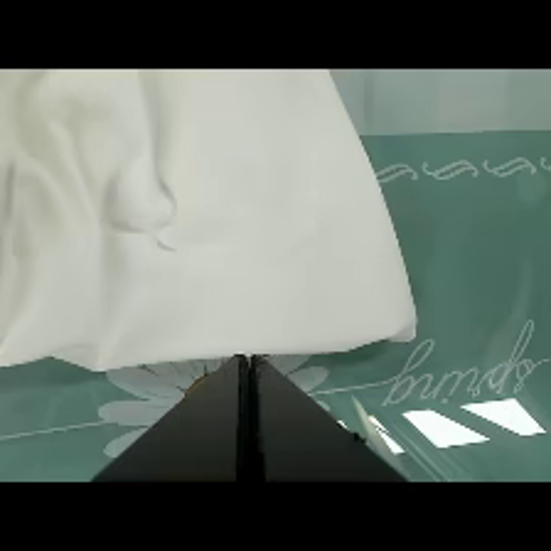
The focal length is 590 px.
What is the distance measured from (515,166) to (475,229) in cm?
3.9

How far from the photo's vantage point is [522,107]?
308mm

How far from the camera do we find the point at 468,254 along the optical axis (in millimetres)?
323

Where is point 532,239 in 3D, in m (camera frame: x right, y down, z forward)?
(0.155, -0.025, 0.331)

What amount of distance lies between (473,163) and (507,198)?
30 mm

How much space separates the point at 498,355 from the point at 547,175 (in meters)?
0.10

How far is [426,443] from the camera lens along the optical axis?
1.140ft

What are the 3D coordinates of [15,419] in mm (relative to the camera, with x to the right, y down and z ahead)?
(-113, 63, 278)

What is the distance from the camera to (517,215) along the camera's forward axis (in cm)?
32.5

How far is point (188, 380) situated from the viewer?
0.971 ft

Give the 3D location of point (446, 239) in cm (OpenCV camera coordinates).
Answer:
(10.2, -2.4, 31.6)

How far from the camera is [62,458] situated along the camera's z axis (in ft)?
0.95

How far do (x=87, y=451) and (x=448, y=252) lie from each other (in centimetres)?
21.4

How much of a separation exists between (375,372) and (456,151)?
125 millimetres

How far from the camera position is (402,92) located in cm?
28.8

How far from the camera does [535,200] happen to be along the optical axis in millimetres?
325

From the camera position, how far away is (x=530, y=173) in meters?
0.32

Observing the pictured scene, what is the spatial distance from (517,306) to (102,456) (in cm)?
24.3
